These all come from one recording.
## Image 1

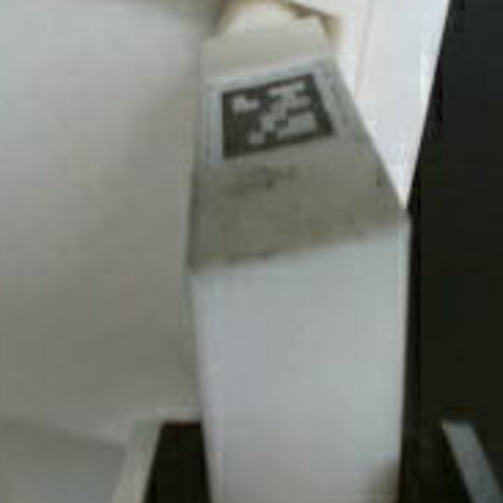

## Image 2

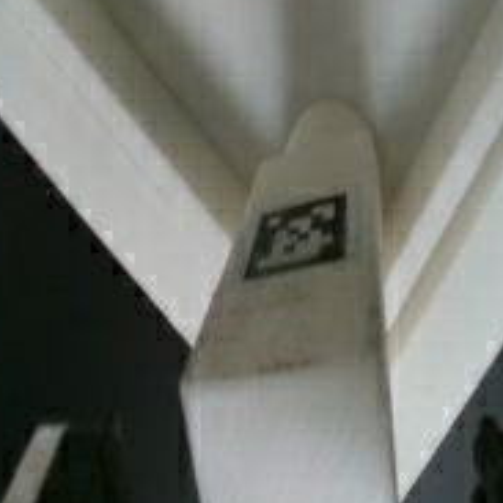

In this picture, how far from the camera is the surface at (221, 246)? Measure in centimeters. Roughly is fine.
13
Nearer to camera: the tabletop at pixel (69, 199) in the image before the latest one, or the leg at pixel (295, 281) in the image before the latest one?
leg
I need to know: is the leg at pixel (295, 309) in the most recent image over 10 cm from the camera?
No
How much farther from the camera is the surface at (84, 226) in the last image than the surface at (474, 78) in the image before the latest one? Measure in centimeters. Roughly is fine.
3
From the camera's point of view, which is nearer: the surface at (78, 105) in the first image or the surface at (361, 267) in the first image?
surface at (361, 267) in the first image
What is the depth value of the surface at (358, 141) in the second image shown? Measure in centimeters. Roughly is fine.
12
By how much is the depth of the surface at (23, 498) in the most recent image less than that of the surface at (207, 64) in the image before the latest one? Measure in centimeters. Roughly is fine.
2
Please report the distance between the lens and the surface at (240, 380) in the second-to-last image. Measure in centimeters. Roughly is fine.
6
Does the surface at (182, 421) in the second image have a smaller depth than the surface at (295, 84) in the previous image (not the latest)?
No
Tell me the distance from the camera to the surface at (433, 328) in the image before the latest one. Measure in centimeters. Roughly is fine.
18
